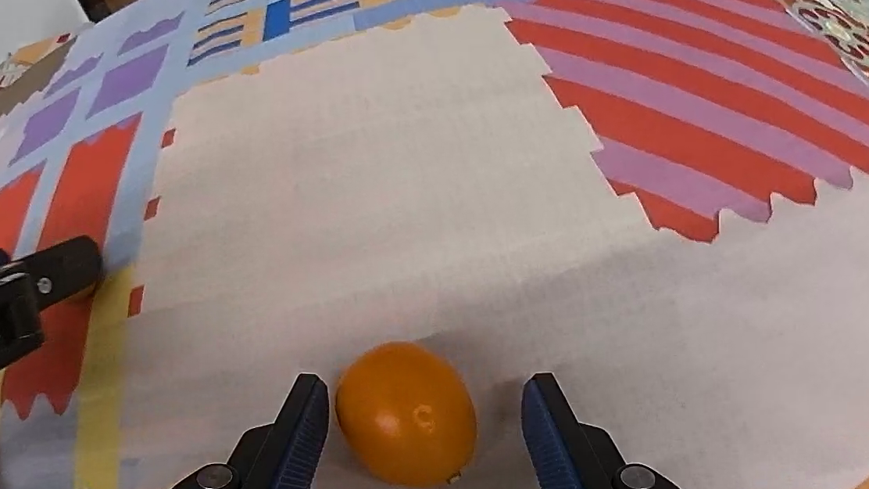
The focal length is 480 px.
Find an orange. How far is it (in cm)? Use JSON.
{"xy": [406, 418], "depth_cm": 10.1}
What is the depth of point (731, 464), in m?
0.103
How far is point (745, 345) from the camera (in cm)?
12.0
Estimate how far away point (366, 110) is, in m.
0.203
